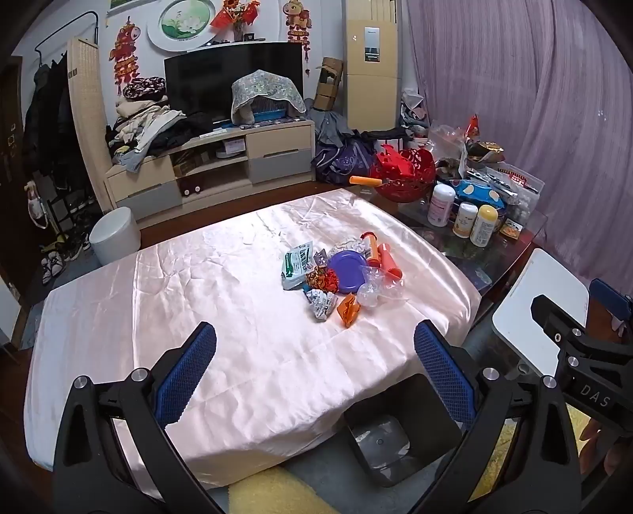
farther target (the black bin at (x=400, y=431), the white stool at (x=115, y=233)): The white stool
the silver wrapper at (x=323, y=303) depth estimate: 37.2 cm
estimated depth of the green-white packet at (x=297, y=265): 46.6 cm
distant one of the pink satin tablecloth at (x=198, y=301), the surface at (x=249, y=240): The surface at (x=249, y=240)
